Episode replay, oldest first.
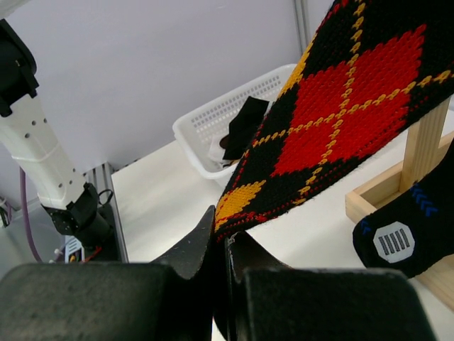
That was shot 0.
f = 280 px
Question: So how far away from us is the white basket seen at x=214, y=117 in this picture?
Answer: 68.4 cm

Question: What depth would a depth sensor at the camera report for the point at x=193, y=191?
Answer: 62.0 cm

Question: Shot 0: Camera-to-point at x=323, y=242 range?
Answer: 43.5 cm

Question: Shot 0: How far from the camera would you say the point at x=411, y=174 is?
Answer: 42.5 cm

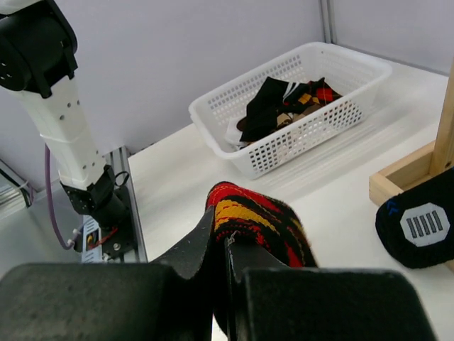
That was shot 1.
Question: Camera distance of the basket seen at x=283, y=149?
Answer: 50.6 cm

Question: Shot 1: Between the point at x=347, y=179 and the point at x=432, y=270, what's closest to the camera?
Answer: the point at x=432, y=270

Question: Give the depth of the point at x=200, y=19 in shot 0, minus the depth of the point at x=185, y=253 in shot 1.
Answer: 65.7 cm

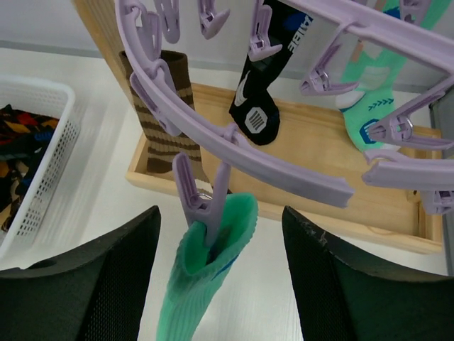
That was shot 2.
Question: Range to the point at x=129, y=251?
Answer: 9.8 cm

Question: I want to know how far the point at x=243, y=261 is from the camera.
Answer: 50.8 cm

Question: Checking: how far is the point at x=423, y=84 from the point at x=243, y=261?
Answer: 57.7 cm

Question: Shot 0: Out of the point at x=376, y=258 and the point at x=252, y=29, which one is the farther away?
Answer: the point at x=252, y=29

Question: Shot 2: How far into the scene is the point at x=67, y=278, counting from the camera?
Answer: 6.0 cm

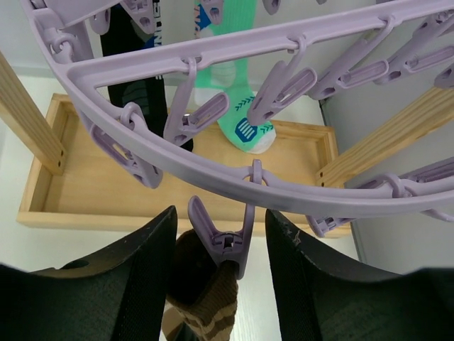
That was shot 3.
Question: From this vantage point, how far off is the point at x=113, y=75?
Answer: 11.4 cm

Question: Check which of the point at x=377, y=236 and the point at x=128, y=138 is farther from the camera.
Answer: the point at x=377, y=236

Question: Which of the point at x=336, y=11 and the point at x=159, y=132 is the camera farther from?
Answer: the point at x=336, y=11

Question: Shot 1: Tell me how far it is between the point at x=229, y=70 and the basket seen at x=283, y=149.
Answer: 43.0 cm

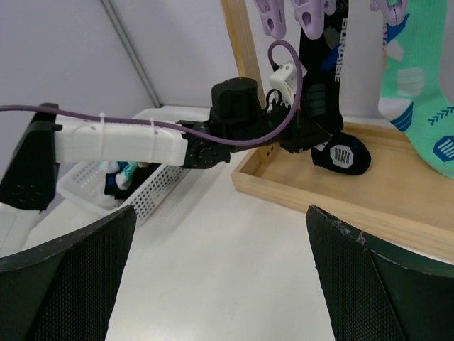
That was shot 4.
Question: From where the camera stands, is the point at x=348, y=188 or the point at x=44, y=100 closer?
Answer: the point at x=348, y=188

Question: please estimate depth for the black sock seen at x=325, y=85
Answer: 49.3 cm

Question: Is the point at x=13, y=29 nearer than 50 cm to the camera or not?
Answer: no

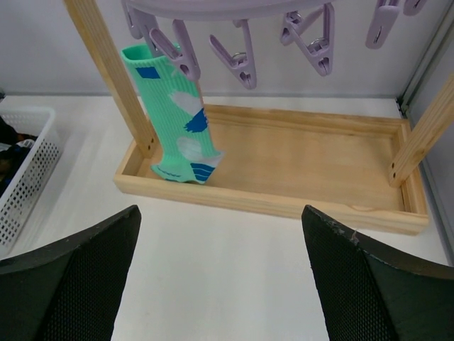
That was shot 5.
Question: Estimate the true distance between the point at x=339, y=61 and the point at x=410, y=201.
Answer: 36.3 cm

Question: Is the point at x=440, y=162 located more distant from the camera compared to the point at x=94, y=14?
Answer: yes

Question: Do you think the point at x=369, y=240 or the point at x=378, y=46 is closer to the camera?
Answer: the point at x=369, y=240

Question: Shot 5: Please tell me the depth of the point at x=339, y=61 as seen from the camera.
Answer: 65.4 cm

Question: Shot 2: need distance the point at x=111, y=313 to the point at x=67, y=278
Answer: 3.1 cm

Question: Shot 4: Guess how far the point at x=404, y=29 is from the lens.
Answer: 43.2 cm

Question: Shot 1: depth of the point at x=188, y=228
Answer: 51.7 cm

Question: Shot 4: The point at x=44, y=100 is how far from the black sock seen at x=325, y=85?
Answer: 75.4 cm

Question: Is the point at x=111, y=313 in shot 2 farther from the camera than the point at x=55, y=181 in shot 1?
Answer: no

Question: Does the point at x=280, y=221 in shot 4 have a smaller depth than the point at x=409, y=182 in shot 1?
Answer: no

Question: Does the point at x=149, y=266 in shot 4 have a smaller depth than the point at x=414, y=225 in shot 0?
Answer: no

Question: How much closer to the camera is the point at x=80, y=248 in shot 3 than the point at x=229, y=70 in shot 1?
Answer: 37.0 cm

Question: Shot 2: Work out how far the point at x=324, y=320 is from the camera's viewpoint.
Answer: 8.6 cm

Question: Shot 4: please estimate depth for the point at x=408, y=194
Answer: 50.2 cm

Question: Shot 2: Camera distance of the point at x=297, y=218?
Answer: 12.1 cm

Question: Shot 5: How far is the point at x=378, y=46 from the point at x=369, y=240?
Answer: 20.3 cm

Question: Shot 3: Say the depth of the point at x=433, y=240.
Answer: 45.8 cm

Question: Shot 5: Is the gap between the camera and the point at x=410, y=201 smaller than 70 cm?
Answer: yes

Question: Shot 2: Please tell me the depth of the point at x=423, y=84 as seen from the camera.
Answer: 63.8 cm

